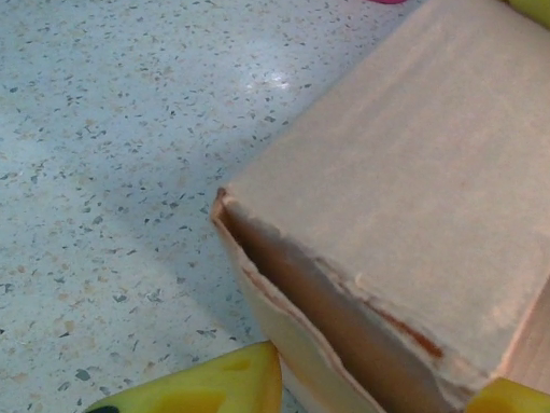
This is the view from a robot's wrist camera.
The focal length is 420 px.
* **the paper box at pixel <437, 171> left or right of hand:** right
* **the paper box at pixel <437, 171> depth (from camera) (centimetres):** 6.0
